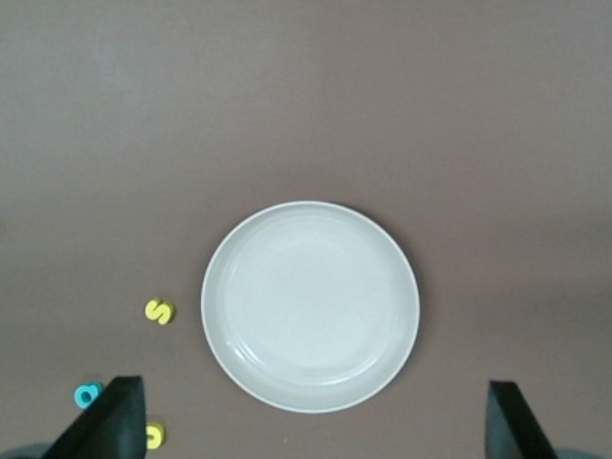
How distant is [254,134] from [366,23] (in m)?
0.144

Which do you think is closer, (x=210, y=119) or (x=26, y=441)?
(x=210, y=119)

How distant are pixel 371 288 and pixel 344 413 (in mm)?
128

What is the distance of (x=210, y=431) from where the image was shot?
23.43 inches

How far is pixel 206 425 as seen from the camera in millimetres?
595

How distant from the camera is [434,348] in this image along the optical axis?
21.61 inches

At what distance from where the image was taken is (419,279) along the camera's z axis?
53.9 centimetres

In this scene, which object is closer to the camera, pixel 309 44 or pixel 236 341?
pixel 309 44

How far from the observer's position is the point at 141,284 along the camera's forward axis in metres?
0.578

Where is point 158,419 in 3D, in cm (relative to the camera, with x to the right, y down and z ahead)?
(-14.3, 18.5, 60.0)

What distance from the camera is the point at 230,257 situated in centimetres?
54.6

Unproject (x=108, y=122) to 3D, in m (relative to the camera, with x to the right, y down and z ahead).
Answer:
(-0.184, -0.101, 0.554)

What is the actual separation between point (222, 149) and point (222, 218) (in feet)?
0.212

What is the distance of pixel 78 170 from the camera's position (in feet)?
1.859

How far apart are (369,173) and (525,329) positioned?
20.6 centimetres

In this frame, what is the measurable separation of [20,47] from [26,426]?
0.373 meters

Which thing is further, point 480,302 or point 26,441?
point 26,441

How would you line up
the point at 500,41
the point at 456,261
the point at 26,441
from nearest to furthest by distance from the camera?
the point at 500,41
the point at 456,261
the point at 26,441

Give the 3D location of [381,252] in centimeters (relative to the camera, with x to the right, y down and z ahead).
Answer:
(6.9, 2.1, 52.8)

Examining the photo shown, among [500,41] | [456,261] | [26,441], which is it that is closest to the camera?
[500,41]

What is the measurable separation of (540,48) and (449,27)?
0.084 metres

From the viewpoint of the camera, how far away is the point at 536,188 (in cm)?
51.0

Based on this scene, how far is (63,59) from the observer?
1.803 feet
